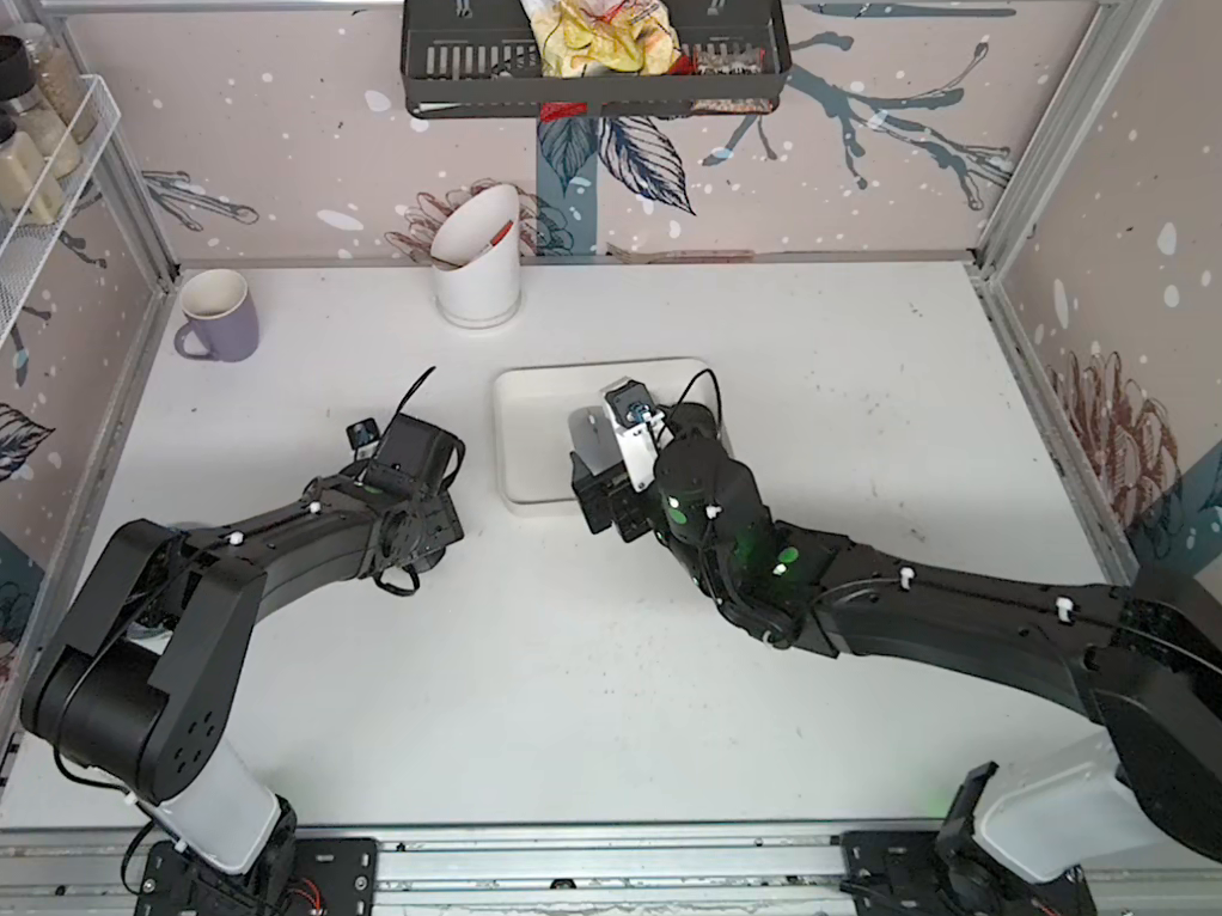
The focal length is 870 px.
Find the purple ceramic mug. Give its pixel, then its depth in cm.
(220, 317), 103.6 cm
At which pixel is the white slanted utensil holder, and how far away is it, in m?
(477, 256), 1.059 m
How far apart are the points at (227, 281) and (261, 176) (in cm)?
17.9
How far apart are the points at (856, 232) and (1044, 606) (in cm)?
82.2
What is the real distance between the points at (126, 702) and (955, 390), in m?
0.981
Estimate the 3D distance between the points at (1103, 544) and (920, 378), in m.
0.267
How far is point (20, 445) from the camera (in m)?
0.955
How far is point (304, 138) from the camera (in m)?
1.124
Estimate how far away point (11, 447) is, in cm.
93.6
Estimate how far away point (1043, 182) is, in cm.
114.8
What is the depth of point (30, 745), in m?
0.830
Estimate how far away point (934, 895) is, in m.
0.733
